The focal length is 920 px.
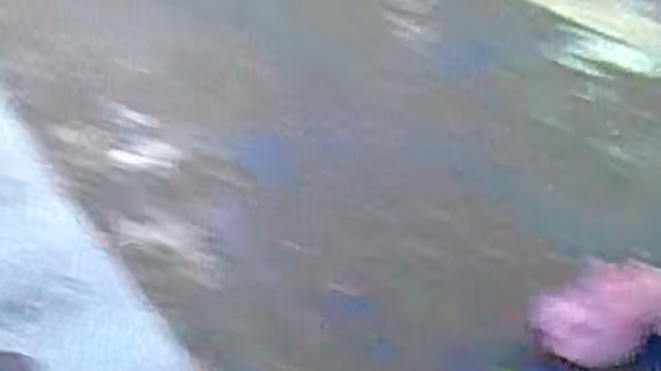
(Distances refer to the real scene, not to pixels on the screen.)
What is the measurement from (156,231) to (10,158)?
0.854 feet

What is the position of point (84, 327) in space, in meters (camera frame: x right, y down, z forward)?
(-0.212, 0.124, 0.804)

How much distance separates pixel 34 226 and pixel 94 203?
6.5 cm

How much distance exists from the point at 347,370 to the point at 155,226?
27.4 centimetres

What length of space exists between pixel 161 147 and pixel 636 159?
545 millimetres

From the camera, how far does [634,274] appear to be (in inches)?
30.38

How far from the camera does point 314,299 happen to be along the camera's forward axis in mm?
828

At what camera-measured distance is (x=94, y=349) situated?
78.1 cm

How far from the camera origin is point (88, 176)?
1024 millimetres

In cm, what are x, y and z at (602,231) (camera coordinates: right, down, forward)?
(30.8, 5.2, 101.9)

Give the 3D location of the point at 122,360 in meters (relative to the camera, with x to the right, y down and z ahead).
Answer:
(-0.172, 0.146, 0.767)

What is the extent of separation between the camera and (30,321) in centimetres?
81.3

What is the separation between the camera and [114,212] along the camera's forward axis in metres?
0.953

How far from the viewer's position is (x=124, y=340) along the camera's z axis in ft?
2.589

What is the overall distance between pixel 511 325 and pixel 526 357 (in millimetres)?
48

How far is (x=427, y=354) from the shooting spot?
76.4 cm

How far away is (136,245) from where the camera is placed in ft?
2.945
